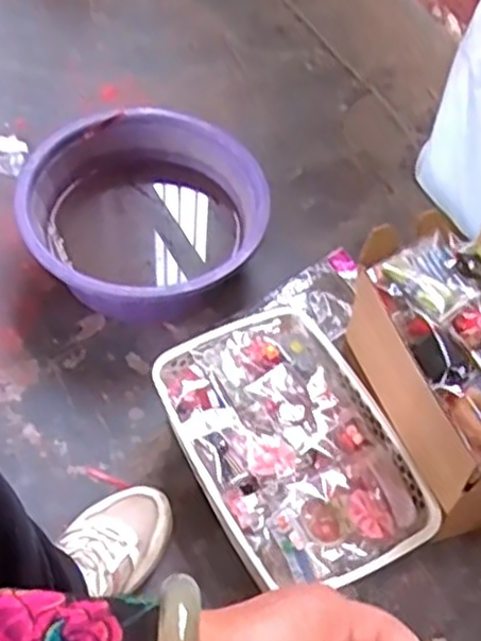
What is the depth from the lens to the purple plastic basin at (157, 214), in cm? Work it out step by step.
Edges: (14, 214), (270, 214)
True size across the view ≈ 31.3 cm
Size in pixels = 270 − 14 = 256 px
Focal length ≈ 780 px
Depth = focal length × true size / size in pixels = 780 × 31.3 / 256 = 95.4 cm
